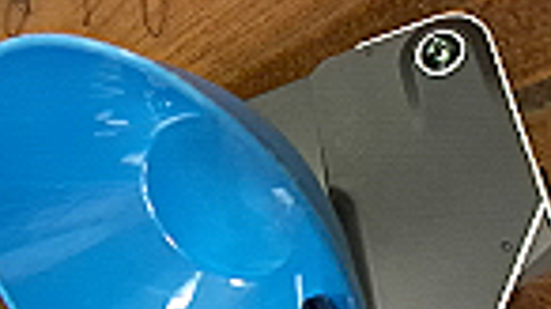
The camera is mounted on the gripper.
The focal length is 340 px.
depth reading for the spot at (58, 130): 157 mm
the bright blue bowl located at (152, 194) camera distance: 185 mm
the spot at (100, 224)/the spot at (73, 111) closer to camera: The spot at (73, 111)
farthest of the spot at (398, 96) and the spot at (296, 88): The spot at (296, 88)
the spot at (405, 209) observed depth: 414 mm
range to the spot at (262, 133): 103 mm
